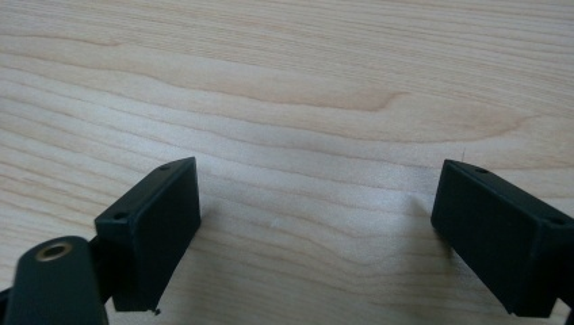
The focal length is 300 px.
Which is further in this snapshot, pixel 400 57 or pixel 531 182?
pixel 400 57

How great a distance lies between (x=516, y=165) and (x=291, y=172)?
8.7 centimetres

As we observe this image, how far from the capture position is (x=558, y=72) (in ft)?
0.44

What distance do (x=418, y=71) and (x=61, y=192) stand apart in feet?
0.51

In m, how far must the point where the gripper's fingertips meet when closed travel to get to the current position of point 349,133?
0.03

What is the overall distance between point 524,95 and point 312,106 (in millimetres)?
94

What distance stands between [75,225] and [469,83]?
16.9 centimetres

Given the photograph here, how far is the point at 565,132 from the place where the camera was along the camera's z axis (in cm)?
12.0

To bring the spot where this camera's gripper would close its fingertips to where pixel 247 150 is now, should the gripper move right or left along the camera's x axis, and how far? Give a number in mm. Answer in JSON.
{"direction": "left", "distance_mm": 24}

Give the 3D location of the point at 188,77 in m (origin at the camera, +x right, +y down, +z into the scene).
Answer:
(-0.044, -0.038, 0.132)

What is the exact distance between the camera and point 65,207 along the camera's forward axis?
106 millimetres

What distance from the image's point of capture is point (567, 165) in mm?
113

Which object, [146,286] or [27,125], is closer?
[146,286]

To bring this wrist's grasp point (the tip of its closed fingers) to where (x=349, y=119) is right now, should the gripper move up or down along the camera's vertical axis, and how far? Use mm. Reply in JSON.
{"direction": "up", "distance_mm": 24}

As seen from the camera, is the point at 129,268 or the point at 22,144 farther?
the point at 22,144

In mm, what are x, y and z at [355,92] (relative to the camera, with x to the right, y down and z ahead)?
(30, -30, 129)

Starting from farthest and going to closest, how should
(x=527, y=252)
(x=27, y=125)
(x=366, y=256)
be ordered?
1. (x=27, y=125)
2. (x=366, y=256)
3. (x=527, y=252)

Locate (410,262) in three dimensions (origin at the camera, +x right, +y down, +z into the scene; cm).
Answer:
(4.2, 3.4, 9.9)

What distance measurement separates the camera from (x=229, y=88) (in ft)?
0.42

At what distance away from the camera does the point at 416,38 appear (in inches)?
5.65

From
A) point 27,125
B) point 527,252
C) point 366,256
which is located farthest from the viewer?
point 27,125

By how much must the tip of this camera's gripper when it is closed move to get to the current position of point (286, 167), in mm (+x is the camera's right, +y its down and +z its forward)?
(-9, -5, 1)

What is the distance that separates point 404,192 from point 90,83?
14.2cm

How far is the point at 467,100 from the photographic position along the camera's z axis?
0.13 metres

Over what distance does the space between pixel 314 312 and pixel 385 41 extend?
124 mm

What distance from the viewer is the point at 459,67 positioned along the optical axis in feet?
0.44

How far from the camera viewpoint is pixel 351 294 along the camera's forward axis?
95 mm
